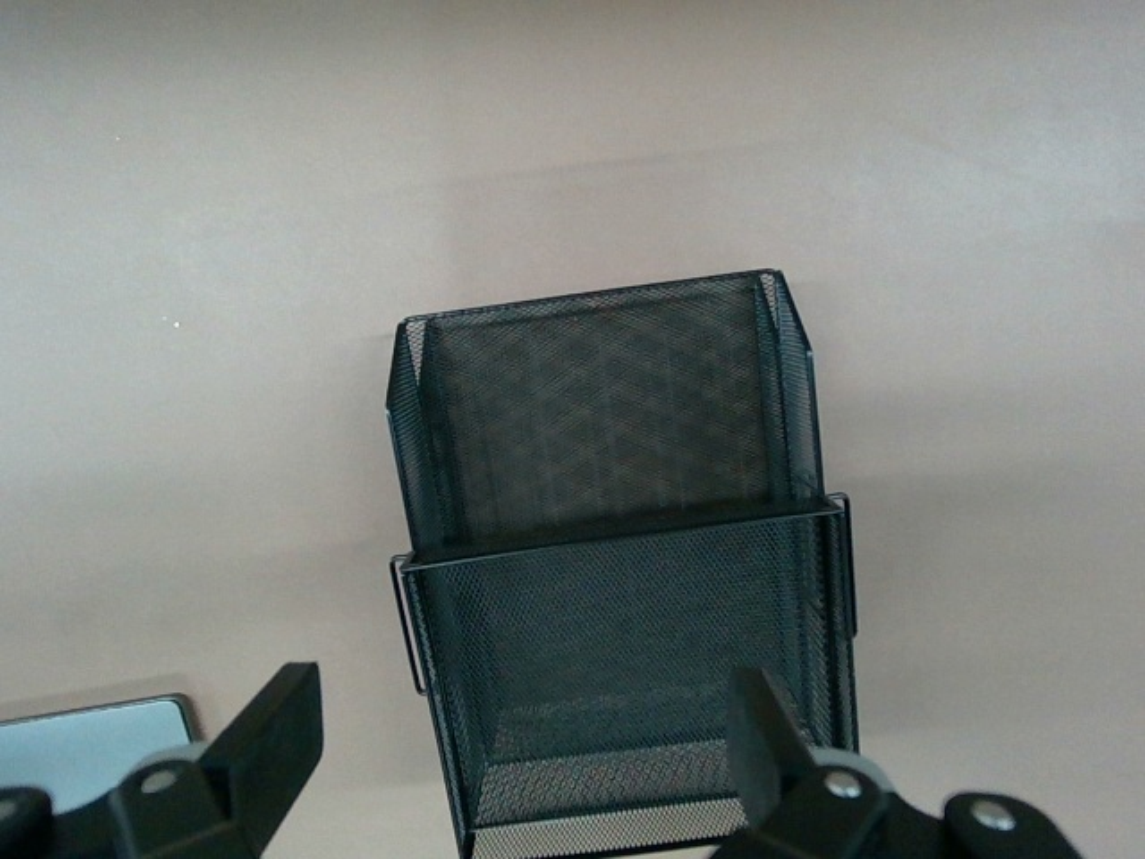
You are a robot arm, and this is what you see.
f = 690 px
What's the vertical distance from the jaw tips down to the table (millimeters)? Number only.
364
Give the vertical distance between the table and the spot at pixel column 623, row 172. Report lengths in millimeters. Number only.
0
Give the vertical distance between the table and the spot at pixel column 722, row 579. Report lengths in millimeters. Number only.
17
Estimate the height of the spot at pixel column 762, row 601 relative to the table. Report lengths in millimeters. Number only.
20
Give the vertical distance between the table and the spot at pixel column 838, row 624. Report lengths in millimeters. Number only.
137
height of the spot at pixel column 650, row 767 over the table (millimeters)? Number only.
89
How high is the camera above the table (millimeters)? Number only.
515
